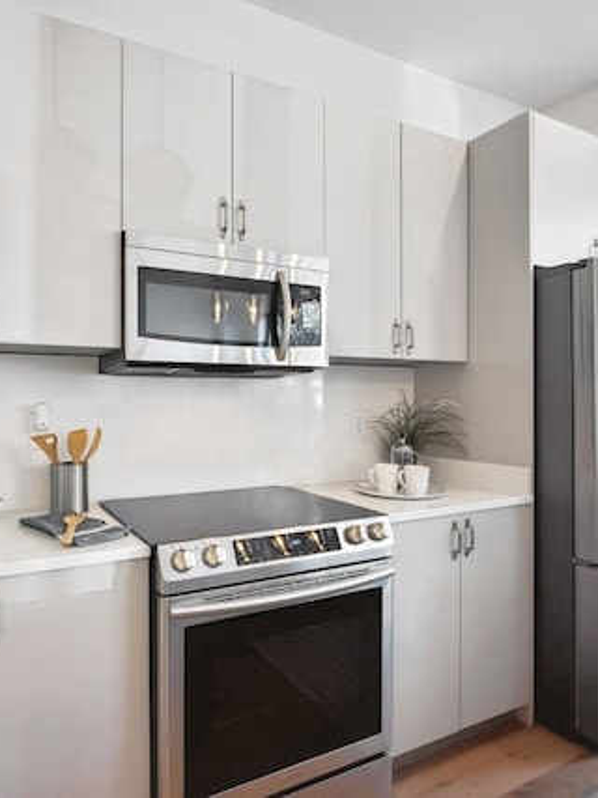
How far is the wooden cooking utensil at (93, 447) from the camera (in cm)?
197.7
